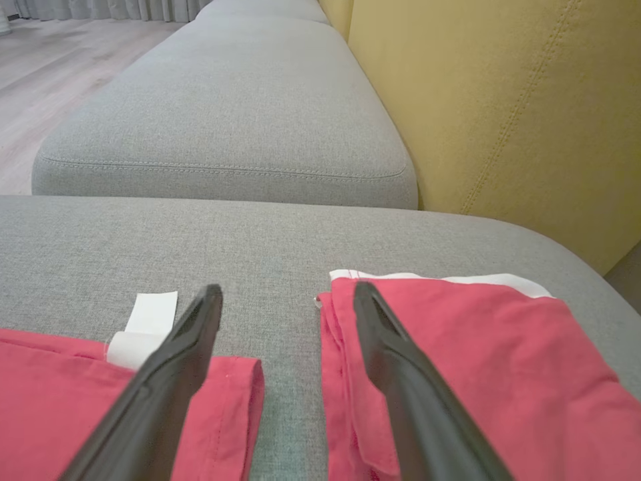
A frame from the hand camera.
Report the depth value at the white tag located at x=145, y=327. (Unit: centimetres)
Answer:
17.3
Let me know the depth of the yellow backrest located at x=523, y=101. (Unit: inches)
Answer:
14.8
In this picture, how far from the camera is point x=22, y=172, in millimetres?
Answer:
925
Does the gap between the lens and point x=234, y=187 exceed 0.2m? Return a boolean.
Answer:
true
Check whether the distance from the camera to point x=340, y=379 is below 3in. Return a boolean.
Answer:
false
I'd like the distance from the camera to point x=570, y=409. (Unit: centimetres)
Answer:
16.1
